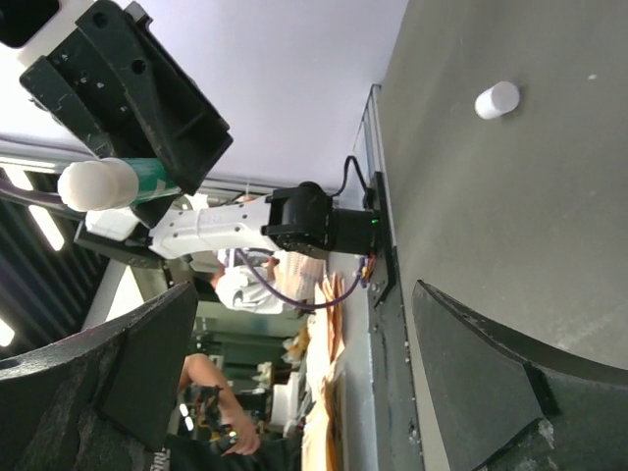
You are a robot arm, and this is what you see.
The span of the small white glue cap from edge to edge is 19 millimetres.
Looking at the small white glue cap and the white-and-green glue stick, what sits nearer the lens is the white-and-green glue stick.
